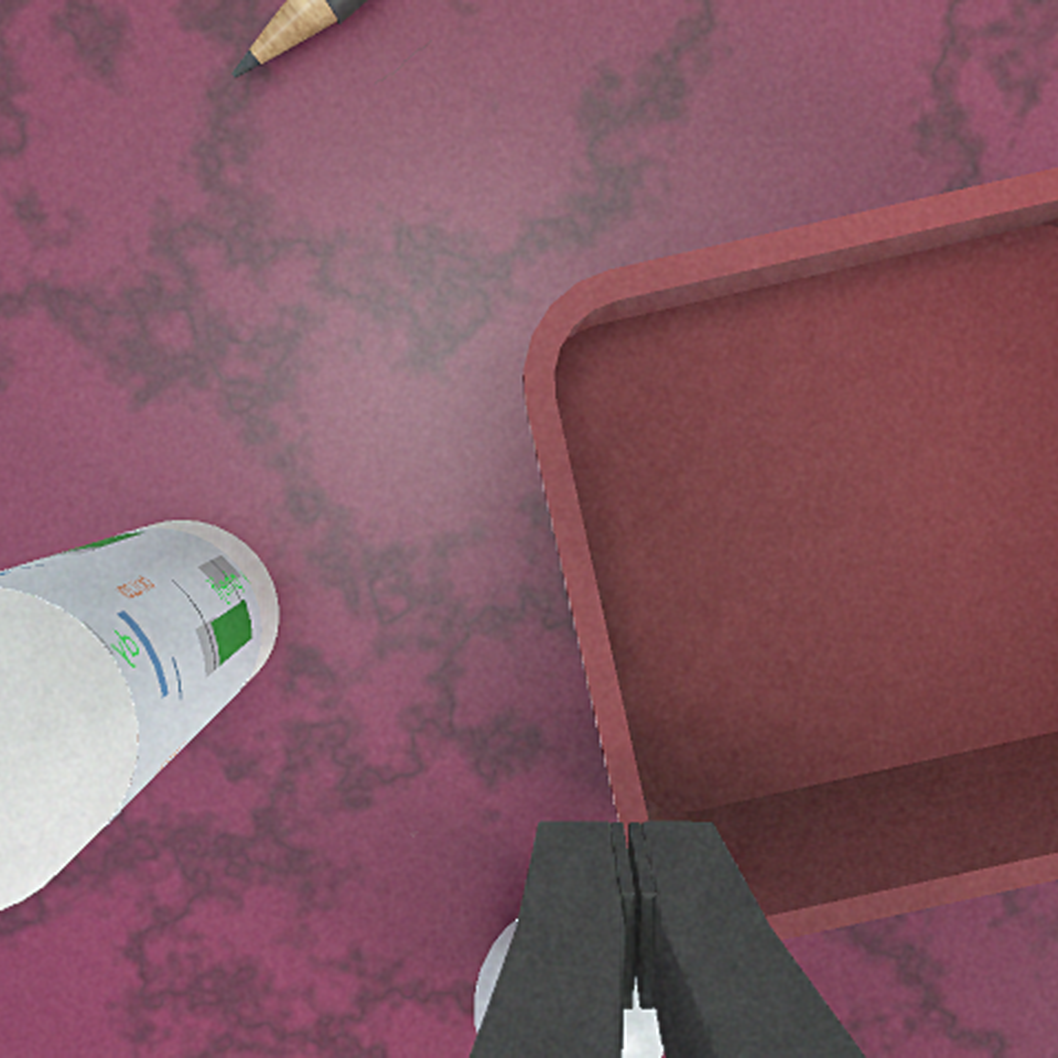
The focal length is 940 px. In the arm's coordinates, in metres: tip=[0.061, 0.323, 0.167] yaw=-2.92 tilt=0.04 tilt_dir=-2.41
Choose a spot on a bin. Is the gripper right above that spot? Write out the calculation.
Bin: pixel (959, 534)
Where the gripper would land: (580, 673)
Offset right in the image ≈ 0.086 m
Offset up in the image ≈ 0.033 m
Image right, in the arm's axes = (cos(yaw), sin(yaw)) = (cos(-2.92), sin(-2.92)) = (-0.976, -0.220)
Image up, in the arm's axes = (-sin(yaw), cos(yaw)) = (0.220, -0.976)
Move = offset right · image right + offset up · image up = 0.086 · (-0.976, -0.220) + 0.033 · (0.220, -0.976) = (-0.077, -0.051) m
New position = tip + move = (0.061, 0.323) + (-0.077, -0.051) = (-0.016, 0.272) m
Length of the move = √((-0.077)² + (-0.051)²) = 0.092 m
Lined up (within 0.02 m)? 0.092 ≥ 0.02, so no
